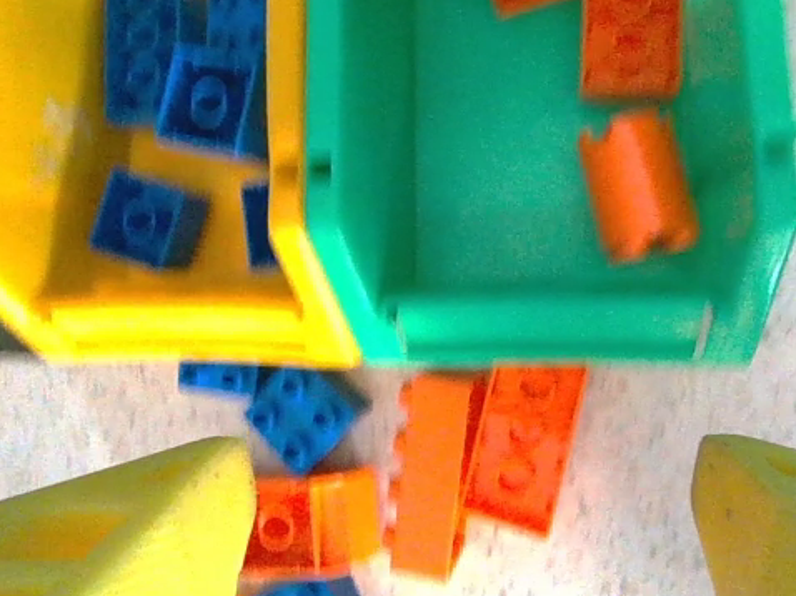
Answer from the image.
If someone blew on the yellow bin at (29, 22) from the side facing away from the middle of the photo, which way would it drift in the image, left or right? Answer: Right
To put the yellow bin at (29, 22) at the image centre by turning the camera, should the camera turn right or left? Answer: Left
